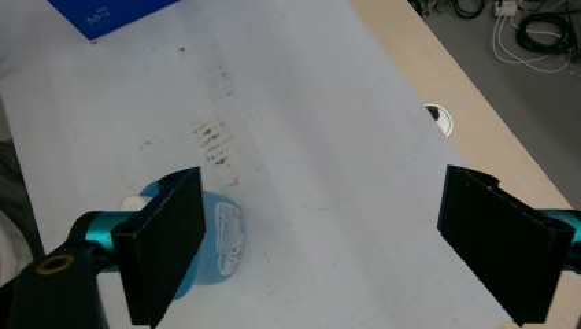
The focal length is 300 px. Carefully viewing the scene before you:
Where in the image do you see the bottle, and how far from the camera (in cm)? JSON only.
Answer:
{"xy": [224, 240], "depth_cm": 27.1}

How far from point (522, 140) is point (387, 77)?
0.944 meters

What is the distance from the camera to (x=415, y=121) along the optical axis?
382 millimetres

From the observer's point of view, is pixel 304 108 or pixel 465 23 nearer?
pixel 304 108

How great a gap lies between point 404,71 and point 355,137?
0.437 ft

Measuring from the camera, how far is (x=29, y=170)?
1.280ft

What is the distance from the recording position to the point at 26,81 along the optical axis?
42.6 centimetres

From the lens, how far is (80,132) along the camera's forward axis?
40.0 centimetres

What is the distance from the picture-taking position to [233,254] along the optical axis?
12.09 inches

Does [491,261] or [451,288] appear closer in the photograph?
[491,261]

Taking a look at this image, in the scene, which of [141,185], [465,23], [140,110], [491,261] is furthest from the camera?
[465,23]

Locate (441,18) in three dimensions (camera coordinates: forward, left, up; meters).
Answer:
(1.191, -0.611, 0.586)

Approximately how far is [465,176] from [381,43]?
0.401 m

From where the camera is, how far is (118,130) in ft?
1.305

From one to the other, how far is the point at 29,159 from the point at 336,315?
1.443 ft

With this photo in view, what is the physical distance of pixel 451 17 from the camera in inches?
46.81

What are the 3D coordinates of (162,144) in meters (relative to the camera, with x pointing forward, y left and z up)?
(0.390, 0.167, 0.025)

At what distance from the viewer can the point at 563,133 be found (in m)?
1.042
